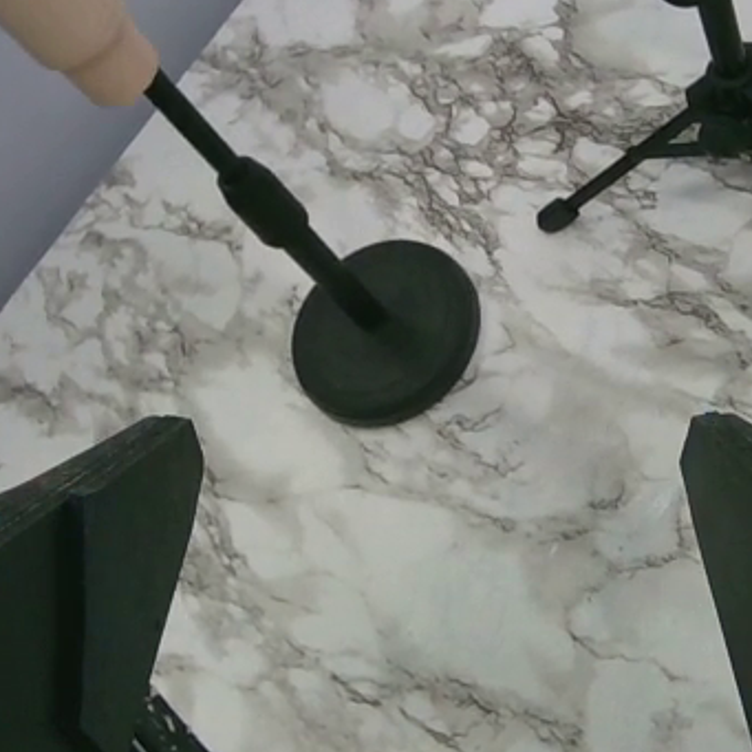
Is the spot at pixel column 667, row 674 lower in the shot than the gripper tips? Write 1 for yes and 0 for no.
1.
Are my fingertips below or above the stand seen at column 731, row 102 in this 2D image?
The fingertips appear below the stand seen at column 731, row 102 in the 2D image.
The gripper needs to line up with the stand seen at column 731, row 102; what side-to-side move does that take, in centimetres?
About 12.2 cm to the right, I think.
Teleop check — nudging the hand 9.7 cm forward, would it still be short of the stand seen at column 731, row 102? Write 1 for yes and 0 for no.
1
